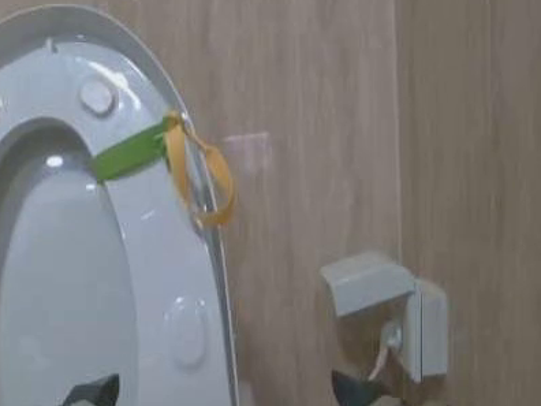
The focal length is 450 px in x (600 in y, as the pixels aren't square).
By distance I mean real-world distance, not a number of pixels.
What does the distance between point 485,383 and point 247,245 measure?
351 millimetres

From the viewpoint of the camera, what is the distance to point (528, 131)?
51.2 centimetres

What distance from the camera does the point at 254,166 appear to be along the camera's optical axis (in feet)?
2.331

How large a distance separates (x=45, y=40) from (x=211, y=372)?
34.6 centimetres

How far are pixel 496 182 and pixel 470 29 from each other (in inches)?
6.24

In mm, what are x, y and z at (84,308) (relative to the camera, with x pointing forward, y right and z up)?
(436, -195, -82)

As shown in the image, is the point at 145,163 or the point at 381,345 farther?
the point at 381,345

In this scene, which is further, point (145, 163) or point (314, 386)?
point (314, 386)

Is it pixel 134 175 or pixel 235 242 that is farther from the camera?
pixel 235 242

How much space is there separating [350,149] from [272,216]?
143mm

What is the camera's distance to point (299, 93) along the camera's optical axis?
0.720 m

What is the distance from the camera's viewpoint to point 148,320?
0.360 meters

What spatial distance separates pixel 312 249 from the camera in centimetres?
70.8

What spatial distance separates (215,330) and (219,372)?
0.026 meters

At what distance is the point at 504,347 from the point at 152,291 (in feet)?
1.393

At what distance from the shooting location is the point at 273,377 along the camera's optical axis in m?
0.694

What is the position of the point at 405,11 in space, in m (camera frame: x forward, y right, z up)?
(0.736, 0.203, 0.220)

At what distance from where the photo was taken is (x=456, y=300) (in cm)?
66.1

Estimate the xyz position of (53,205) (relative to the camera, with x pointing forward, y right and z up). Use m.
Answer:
(0.448, -0.232, -0.001)

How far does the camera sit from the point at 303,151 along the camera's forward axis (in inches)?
28.17

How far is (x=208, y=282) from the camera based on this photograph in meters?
0.373
